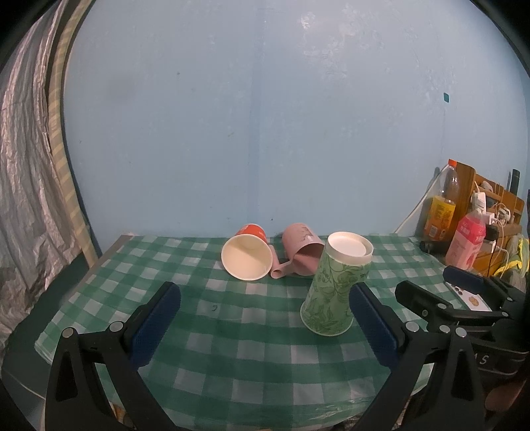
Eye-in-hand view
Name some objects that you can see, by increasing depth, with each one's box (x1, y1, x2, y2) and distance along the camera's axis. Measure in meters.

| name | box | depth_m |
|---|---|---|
| green paper cup | [300, 232, 373, 336] | 0.208 |
| orange paper cup | [221, 224, 273, 281] | 0.378 |
| pink plastic mug | [270, 223, 324, 278] | 0.411 |

